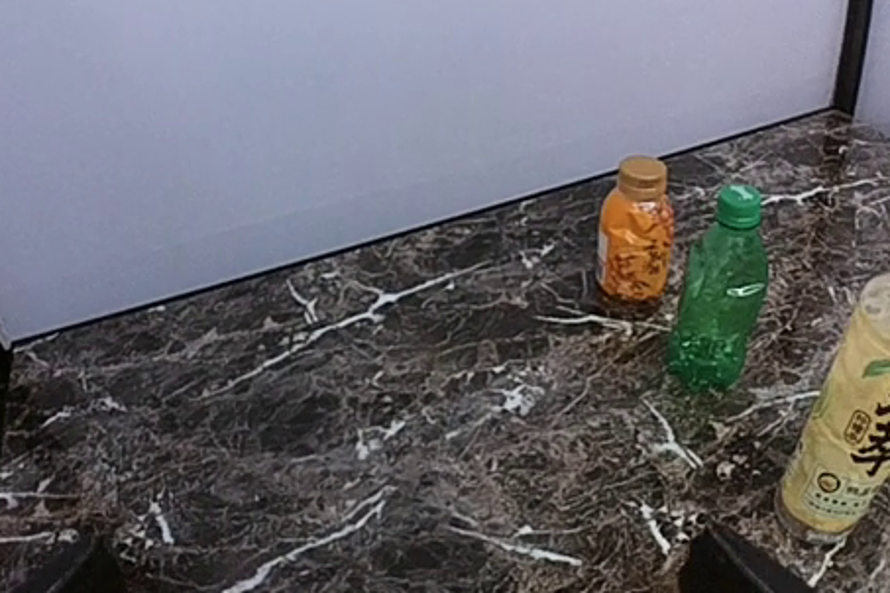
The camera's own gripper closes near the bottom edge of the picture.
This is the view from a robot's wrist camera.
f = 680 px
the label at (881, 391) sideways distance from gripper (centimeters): 23.9 right
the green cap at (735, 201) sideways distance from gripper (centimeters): 21.2 right
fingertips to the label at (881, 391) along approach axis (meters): 0.146
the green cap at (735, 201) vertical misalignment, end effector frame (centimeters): 5.9 down
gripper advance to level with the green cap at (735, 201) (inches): 11.6
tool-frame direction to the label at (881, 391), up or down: down
